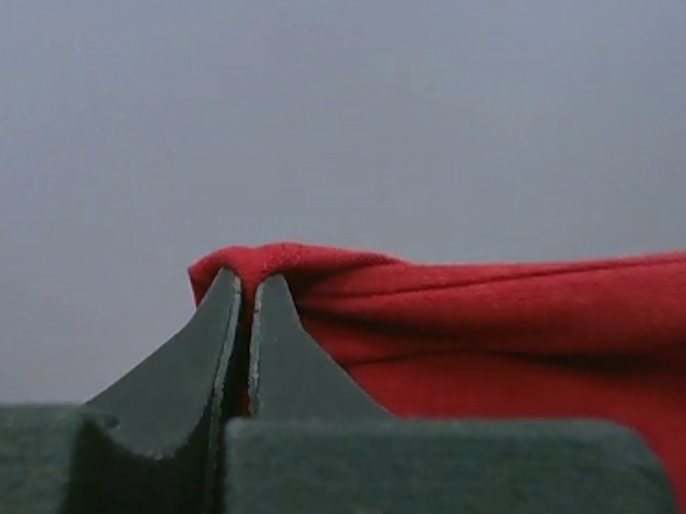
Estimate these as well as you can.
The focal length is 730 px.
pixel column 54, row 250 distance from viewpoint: 64.7 centimeters
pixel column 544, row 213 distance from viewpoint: 86.1 centimeters
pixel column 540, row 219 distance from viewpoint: 86.2 centimeters
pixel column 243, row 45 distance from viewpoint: 63.4 centimeters
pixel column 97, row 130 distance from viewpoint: 61.6 centimeters
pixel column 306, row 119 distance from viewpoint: 68.8 centimeters
